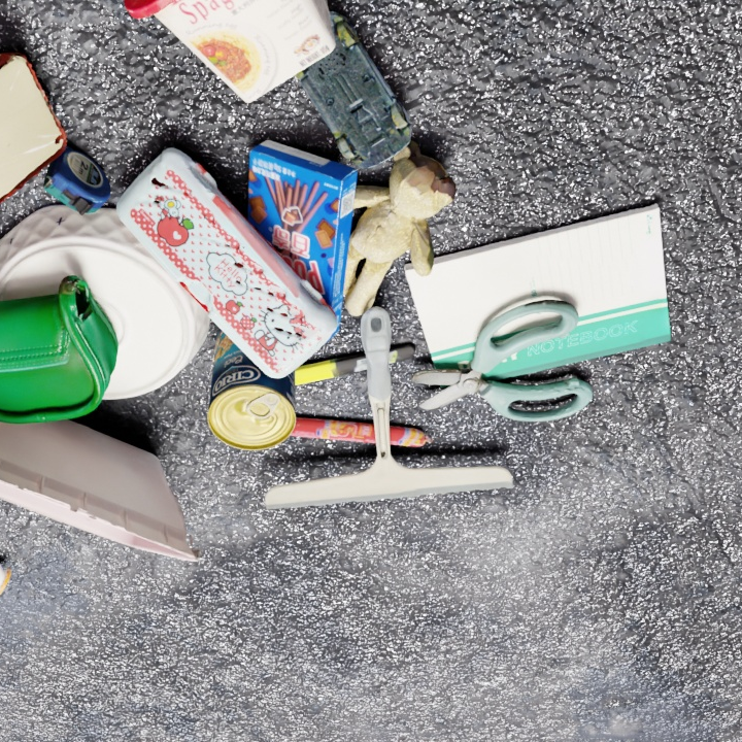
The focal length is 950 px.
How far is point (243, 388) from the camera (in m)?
0.805
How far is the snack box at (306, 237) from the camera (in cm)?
77.8
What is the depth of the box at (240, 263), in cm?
76.6
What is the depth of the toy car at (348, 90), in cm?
70.5
